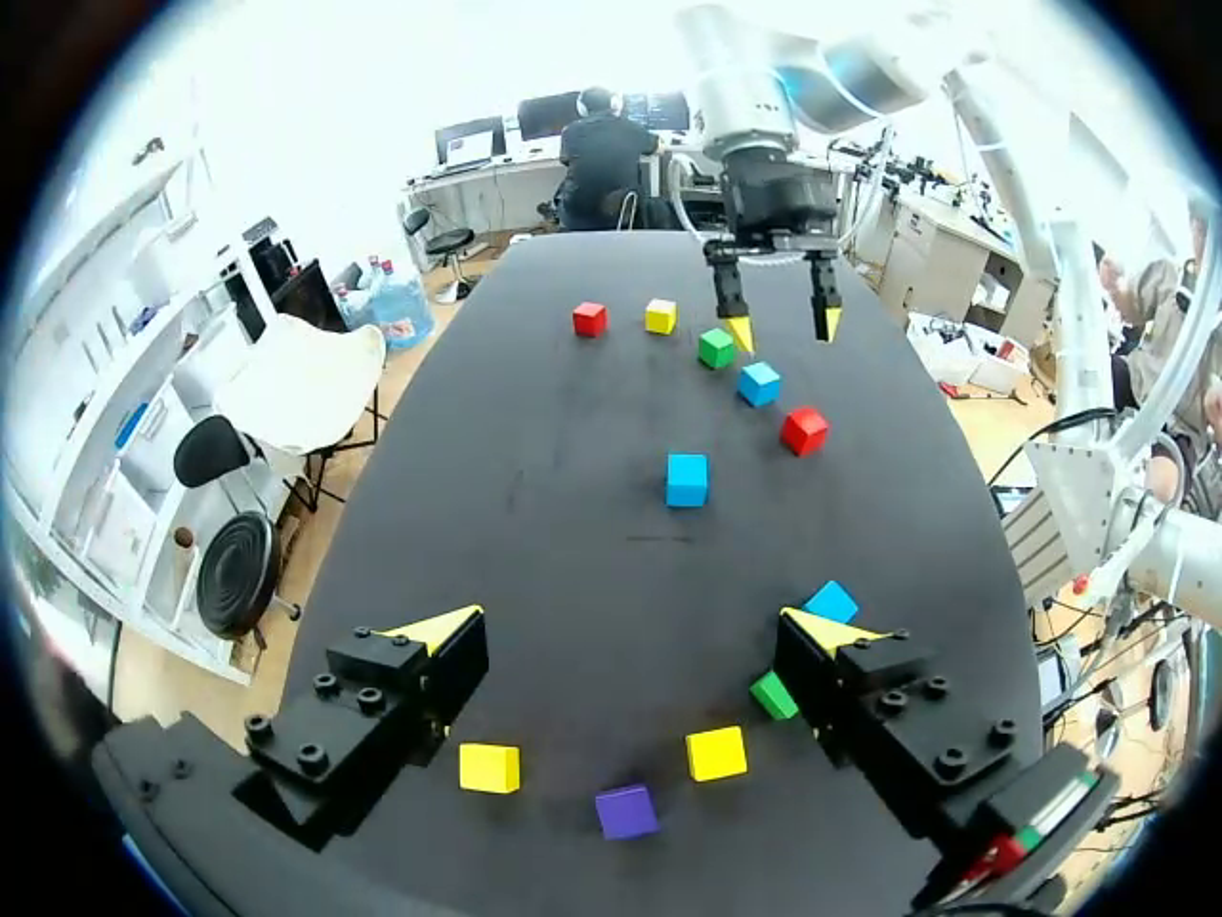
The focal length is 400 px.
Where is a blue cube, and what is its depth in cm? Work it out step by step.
Pixel: (684, 469)
Opposite edges: (687, 453), (687, 507)
Size in pixels = 507 - 453 = 54 px
Real size ~ 4.2 cm
Depth = focal length * real size / size in pixels = 400 * 4.2 / 54 = 31.1 cm
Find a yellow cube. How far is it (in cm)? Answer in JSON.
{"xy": [715, 753], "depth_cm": 18.4}
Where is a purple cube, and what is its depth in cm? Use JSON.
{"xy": [625, 810], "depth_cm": 16.4}
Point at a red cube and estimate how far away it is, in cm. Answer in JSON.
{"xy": [804, 430], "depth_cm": 33.1}
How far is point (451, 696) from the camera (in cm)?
7.8
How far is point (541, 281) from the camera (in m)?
0.589
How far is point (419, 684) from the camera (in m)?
0.065
